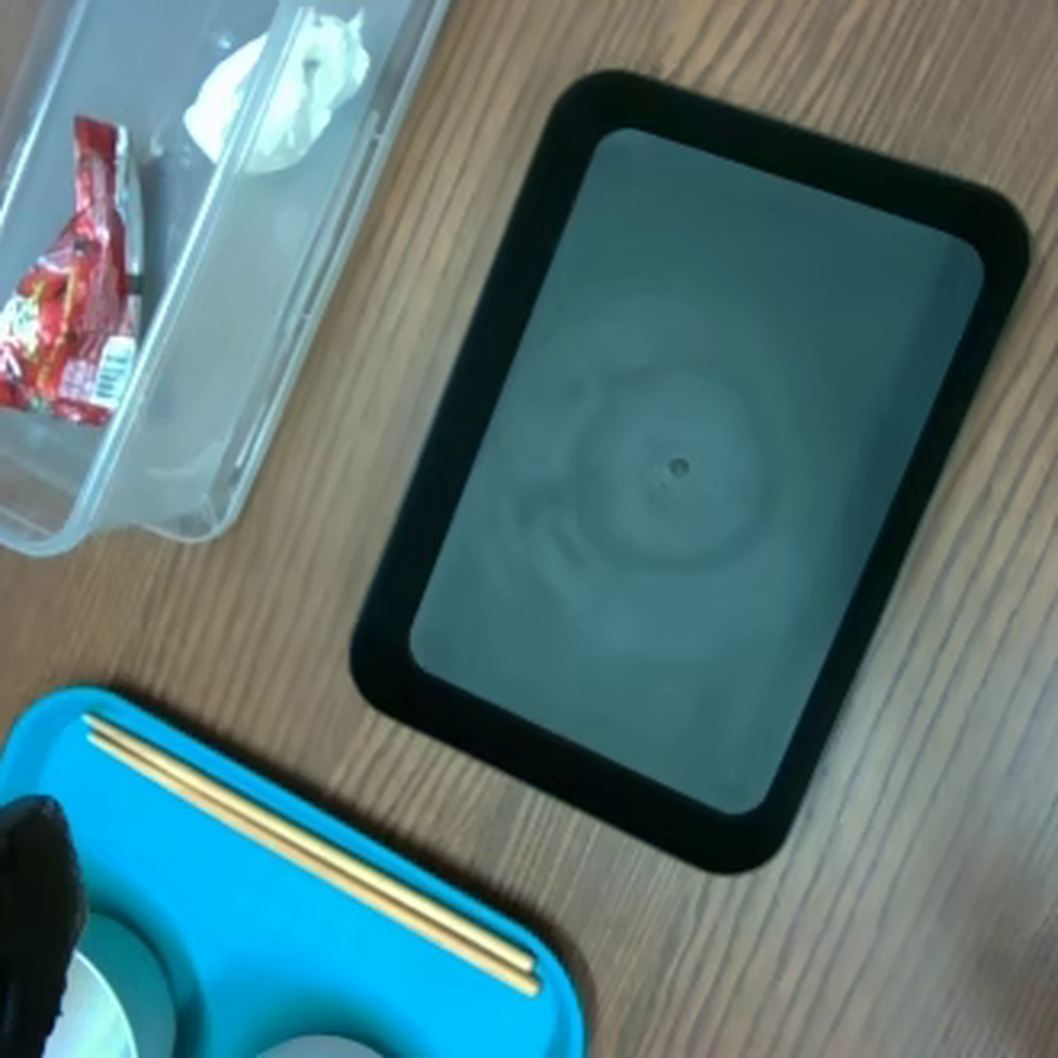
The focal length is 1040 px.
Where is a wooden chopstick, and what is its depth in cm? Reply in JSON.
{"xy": [309, 851], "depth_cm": 46.4}
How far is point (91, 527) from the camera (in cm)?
38.4
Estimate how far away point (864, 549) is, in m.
0.41
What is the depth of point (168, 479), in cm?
42.7
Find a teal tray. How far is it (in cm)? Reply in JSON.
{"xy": [296, 963], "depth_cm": 47.1}
